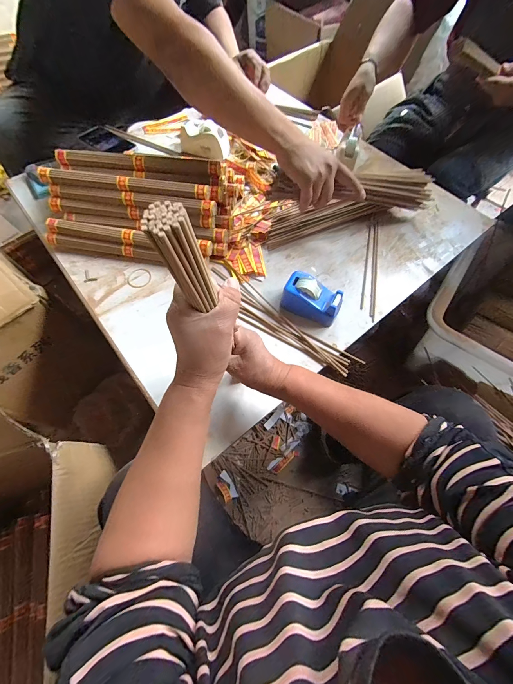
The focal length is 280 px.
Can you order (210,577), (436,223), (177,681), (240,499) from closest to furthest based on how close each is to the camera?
(177,681) < (210,577) < (436,223) < (240,499)

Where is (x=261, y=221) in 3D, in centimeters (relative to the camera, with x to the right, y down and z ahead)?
(0.9, -25.1, 59.5)

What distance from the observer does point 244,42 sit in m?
1.805

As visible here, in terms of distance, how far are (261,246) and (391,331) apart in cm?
55.5

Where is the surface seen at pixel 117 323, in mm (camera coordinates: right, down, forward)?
(-241, -33, 492)

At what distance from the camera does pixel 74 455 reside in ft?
1.466

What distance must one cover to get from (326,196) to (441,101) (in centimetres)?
67.6

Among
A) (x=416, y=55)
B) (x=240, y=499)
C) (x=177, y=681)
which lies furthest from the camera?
(x=416, y=55)

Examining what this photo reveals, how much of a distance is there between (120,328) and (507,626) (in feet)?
1.720

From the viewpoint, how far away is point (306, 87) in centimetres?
109.7

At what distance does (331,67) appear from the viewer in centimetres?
103.3

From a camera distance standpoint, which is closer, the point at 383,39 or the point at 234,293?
the point at 234,293

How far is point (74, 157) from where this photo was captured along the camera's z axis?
544 millimetres

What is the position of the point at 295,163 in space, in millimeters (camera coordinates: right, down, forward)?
(65, -297, 474)

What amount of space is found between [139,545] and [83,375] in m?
0.871

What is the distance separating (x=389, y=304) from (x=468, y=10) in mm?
836

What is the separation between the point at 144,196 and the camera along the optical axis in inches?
20.63

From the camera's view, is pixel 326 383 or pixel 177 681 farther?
pixel 326 383

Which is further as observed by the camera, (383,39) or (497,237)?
(497,237)

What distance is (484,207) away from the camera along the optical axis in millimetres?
1201

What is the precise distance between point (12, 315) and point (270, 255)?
20.30 inches

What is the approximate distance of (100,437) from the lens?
2.662 ft

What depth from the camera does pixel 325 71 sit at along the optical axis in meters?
1.049
